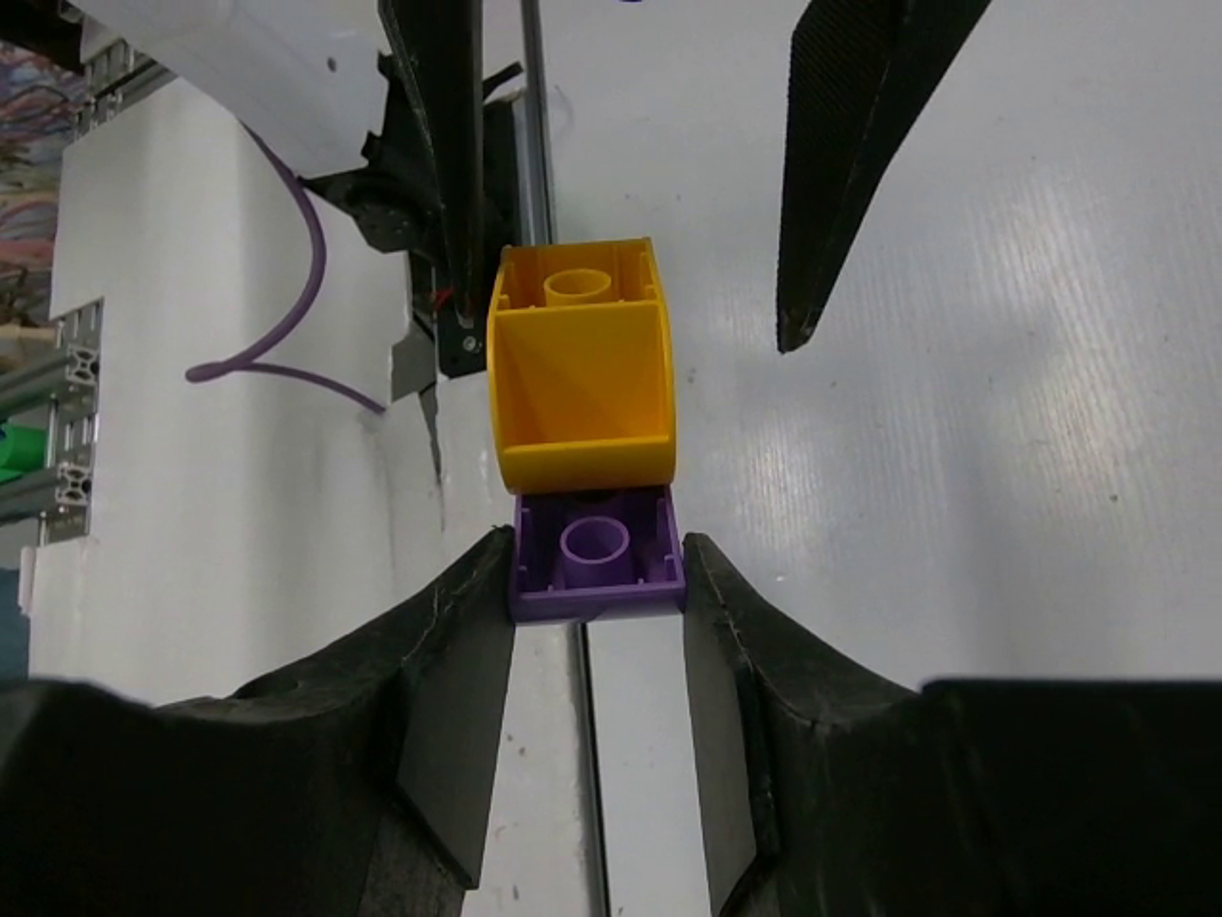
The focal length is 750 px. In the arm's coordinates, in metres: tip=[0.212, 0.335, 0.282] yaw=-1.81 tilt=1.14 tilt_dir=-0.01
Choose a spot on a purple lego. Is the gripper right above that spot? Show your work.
Purple lego: pixel (596, 554)
Where the gripper would land: (599, 547)
Gap right in the image ≈ 0.003 m
Gap up in the image ≈ -0.002 m
Image right, in the arm's axes = (cos(yaw), sin(yaw)) = (cos(-1.81), sin(-1.81)) = (-0.237, -0.972)
Image up, in the arm's axes = (-sin(yaw), cos(yaw)) = (0.972, -0.237)
Move = gap right × image right + gap up × image up = 0.003 × (-0.237, -0.972) + (-0.002) × (0.972, -0.237) = (-0.003, -0.002) m
New position = tip + move = (0.212, 0.335) + (-0.003, -0.002) = (0.209, 0.333) m
Distance to move = √((-0.003)² + (-0.002)²) = 0.004 m
Lined up (within 0.02 m)? 0.004 < 0.02, so yes
